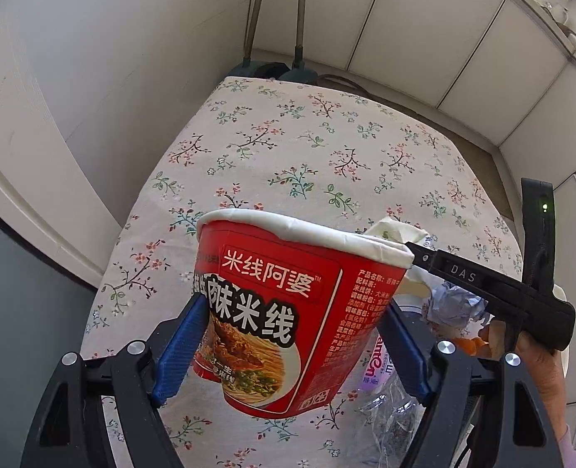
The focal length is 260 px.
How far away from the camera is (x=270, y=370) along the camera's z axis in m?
0.090

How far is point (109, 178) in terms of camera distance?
353 millimetres

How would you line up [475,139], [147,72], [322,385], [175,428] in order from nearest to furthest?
[322,385] < [175,428] < [147,72] < [475,139]

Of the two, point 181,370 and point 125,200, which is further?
point 125,200

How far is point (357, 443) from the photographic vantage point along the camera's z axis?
0.596 ft

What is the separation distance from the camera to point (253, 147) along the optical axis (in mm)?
312

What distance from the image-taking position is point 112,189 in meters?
0.371

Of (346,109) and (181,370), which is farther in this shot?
(346,109)

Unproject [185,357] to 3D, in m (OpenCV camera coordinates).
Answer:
(-0.037, 0.044, 0.080)

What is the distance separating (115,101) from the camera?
30.0 cm

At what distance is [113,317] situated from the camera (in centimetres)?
19.5

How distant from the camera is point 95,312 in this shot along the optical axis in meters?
0.192

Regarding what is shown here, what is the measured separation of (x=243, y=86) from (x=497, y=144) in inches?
47.36

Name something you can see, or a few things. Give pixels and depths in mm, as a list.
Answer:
- red instant-noodle cup [289, 311]: 87 mm
- floral tablecloth [313, 158]: 314 mm

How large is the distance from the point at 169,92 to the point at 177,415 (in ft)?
1.857

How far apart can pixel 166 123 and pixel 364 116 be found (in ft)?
1.364

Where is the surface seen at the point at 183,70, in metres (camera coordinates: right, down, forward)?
(-0.241, -0.372, 0.462)

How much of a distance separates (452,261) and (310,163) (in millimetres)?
208
